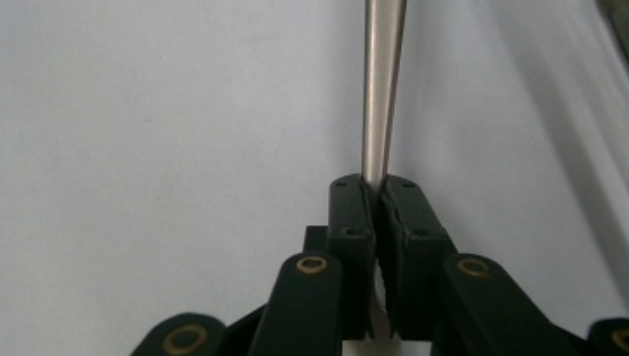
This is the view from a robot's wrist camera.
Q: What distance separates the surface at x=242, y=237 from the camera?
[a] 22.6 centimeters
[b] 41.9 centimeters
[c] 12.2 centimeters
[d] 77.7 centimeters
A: [c]
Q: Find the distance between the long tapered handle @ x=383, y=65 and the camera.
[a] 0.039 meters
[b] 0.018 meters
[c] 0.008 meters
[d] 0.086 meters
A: [d]
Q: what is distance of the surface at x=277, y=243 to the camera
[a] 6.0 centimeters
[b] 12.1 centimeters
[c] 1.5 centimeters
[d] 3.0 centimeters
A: [b]
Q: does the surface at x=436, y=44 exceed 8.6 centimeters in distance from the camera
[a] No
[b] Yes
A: [b]
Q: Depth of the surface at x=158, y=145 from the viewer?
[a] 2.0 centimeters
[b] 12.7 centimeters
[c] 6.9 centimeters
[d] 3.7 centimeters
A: [b]
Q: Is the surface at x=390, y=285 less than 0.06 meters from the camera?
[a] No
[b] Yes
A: [a]
